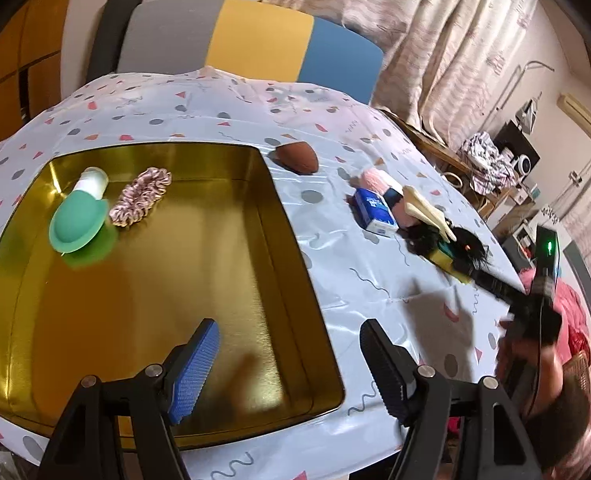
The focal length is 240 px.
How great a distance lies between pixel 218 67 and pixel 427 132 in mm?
1142

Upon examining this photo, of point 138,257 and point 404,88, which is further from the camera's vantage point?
point 404,88

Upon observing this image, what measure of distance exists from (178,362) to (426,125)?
4.969ft

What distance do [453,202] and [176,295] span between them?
716mm

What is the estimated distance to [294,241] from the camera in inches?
7.38

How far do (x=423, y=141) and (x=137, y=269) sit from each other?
1.17 meters

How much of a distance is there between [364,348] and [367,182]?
0.34 m

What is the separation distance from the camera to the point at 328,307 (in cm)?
22.2

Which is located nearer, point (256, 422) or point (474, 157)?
point (256, 422)

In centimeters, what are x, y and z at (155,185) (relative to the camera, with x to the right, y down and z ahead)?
(-14.8, -6.0, 22.3)

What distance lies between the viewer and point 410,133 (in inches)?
39.35

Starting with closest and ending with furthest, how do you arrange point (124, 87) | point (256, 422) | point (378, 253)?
point (256, 422) → point (378, 253) → point (124, 87)

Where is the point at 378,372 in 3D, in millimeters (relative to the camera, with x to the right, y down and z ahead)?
(34, 53, 85)

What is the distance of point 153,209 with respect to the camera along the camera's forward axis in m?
0.23

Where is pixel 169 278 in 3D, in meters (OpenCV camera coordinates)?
(-0.108, 0.032, 0.188)

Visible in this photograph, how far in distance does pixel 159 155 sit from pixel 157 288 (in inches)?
6.28

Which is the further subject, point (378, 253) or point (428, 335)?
point (378, 253)

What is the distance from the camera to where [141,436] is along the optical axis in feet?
0.13

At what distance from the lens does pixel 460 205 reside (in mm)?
613

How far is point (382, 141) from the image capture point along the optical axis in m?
0.61

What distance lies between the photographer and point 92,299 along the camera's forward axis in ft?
0.48

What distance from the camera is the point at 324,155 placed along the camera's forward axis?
45.2 cm

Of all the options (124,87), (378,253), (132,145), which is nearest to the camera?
(132,145)
